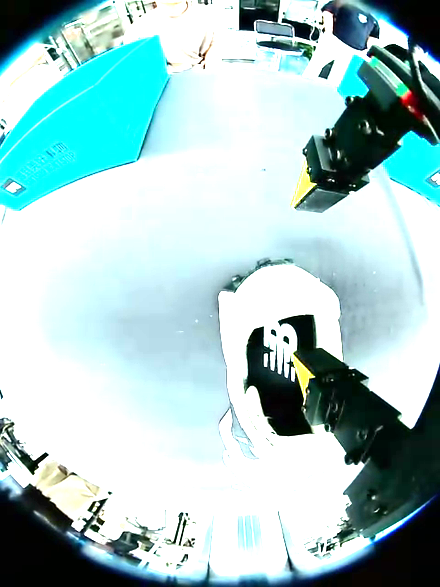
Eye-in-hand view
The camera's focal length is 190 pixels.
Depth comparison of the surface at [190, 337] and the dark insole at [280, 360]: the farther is the surface at [190, 337].
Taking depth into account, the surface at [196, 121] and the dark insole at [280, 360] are 12.9 inches apart.
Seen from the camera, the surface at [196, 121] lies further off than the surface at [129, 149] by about 1.1 inches.
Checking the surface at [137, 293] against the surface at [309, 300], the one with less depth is the surface at [309, 300].
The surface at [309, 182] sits 3.1 inches from the camera.
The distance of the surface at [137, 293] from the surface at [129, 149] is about 7.5 inches.
